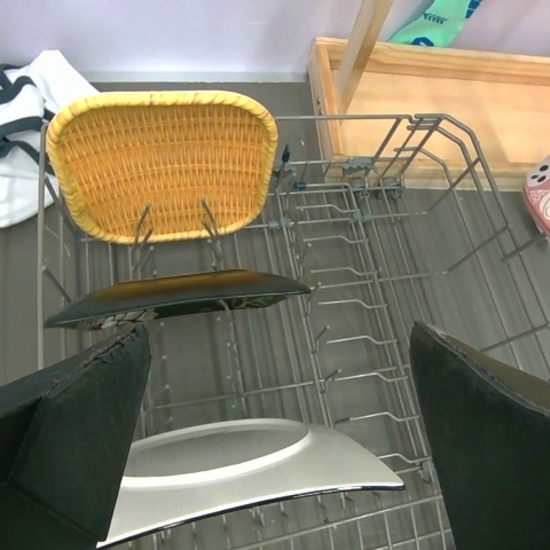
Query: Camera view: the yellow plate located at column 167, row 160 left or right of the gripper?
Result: Left
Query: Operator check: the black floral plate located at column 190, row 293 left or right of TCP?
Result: Left
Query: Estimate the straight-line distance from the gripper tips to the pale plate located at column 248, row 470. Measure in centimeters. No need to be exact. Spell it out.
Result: Sixteen centimetres
